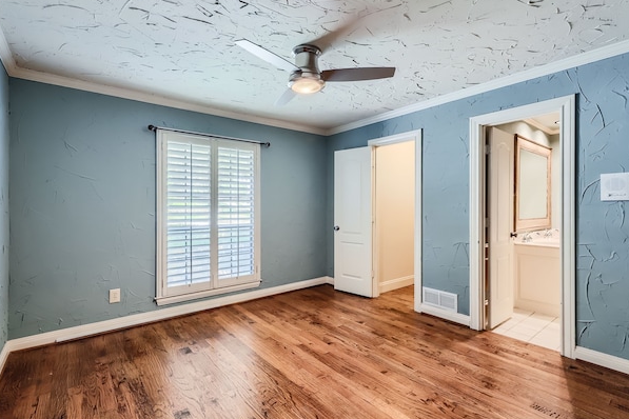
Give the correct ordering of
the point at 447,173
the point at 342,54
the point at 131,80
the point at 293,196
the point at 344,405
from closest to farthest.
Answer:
the point at 344,405 → the point at 342,54 → the point at 131,80 → the point at 447,173 → the point at 293,196

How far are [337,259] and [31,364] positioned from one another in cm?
344

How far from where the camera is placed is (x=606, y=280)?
2.42 metres

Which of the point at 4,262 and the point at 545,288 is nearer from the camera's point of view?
the point at 4,262

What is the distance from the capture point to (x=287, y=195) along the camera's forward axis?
4479 mm

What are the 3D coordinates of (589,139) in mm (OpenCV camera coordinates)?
(2146, -549, 2487)

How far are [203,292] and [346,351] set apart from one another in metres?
1.87

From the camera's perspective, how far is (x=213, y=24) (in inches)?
78.4

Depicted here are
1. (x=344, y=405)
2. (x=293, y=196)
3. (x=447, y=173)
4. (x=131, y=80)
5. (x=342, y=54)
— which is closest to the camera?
(x=344, y=405)

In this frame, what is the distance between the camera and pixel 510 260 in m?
3.52

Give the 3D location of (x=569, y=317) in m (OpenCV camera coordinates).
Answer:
(2.05, 0.87, 2.56)

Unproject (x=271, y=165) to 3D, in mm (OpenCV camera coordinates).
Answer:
(-603, -610, 4308)

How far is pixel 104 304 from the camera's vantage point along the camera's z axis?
3044 millimetres

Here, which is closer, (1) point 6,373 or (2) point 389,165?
(1) point 6,373

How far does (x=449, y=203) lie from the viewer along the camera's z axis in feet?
11.2

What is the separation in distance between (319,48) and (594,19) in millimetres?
1746

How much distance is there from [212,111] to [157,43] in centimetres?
152

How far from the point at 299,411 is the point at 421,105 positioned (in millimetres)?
3240

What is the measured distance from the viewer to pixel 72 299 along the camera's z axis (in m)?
2.87

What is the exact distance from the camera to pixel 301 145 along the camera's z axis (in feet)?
15.3

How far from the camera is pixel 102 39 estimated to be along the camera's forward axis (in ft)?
7.09

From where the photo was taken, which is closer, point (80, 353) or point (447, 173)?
point (80, 353)

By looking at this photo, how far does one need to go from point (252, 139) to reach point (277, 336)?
97.8 inches
